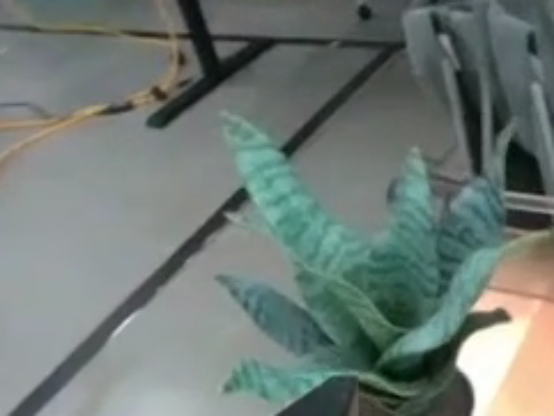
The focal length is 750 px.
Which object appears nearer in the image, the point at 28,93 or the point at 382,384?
the point at 382,384

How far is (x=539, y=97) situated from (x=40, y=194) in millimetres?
2535

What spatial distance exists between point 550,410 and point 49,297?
79.03 inches

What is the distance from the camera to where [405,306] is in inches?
14.87

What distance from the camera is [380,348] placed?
0.364 m

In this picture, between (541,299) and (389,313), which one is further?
(541,299)

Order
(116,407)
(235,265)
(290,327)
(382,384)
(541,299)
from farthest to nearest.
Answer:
(235,265)
(116,407)
(541,299)
(290,327)
(382,384)

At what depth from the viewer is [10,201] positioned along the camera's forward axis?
112.04 inches

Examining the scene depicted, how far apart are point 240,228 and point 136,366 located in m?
0.561

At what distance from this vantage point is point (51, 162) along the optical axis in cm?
300.2

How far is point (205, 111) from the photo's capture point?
3.034 m

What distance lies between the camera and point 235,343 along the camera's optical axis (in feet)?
6.260

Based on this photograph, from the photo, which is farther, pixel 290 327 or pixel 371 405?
pixel 371 405

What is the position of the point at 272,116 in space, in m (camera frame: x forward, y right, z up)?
(2.850, -0.003, 0.335)

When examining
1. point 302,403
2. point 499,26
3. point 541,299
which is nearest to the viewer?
point 302,403

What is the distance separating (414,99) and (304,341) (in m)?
2.407

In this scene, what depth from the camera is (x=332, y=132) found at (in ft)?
8.677

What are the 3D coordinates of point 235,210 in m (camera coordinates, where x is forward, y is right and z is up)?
(2.406, -0.118, -0.011)

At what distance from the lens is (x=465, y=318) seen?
1.074ft

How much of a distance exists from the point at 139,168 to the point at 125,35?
135.3cm

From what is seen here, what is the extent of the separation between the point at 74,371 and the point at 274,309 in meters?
1.741

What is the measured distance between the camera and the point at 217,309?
204.4 centimetres

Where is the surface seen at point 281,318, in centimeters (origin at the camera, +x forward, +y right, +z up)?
(37.7, 0.3, -5.6)
